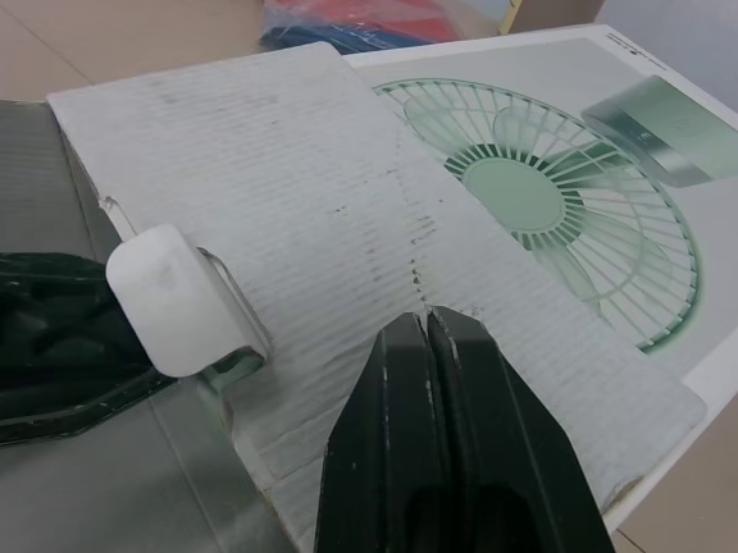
how much further back is the surface at (417,283) compared to the surface at (281,392)
Measure in cm. -> 2.3 centimeters.
What's the distance between the surface at (40,256) and the surface at (109,292)? Measure in cm. -> 1.6 centimeters.
Compute the depth of the surface at (150,214) in camera coordinates. Measure in cm. -> 11.4 centimeters.
From where this photo was taken, how far away is the surface at (76,346)? Measure in cm. -> 9.3 centimeters.
Say how far the surface at (281,392) is from the surface at (417,283). Measure in cm. -> 4.1 centimeters.
Tell me the distance from the viewpoint to the surface at (622,408). Measure in cm. -> 10.4 centimeters.
